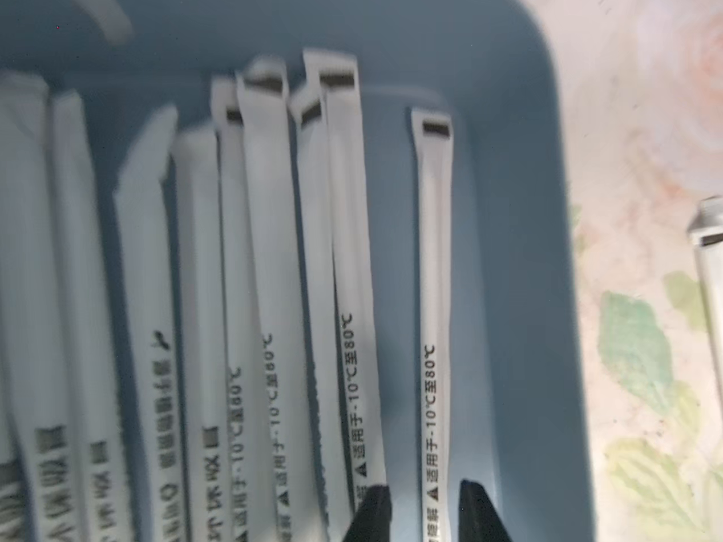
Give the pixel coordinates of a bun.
I can't tell, because I don't see any bun.
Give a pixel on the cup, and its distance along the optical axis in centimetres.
I can't find the cup in this picture.
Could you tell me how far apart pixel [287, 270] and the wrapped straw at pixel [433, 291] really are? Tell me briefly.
~4.6cm
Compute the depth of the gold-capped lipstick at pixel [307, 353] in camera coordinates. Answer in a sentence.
I'd need a view that shows the gold-capped lipstick, and this one doesn't.
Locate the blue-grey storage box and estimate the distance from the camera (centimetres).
[303, 0], 9.6cm
